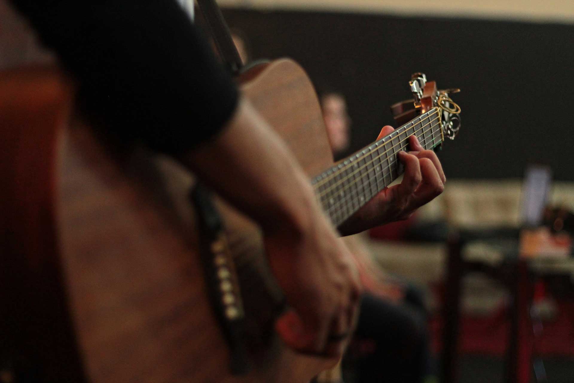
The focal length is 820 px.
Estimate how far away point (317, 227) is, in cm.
76.8
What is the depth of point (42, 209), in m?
0.66
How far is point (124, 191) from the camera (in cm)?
71.3
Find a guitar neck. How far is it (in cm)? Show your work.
Pixel: (372, 168)
Endpoints: (322, 205), (439, 116)
Span in pixels = sqrt((439 - 322)^2 + (205 - 116)^2) = 147 px
Real span: about 17.0 cm
Distance = focal length * real span / span in pixels = 820 * 17.0 / 147 = 94.8 cm
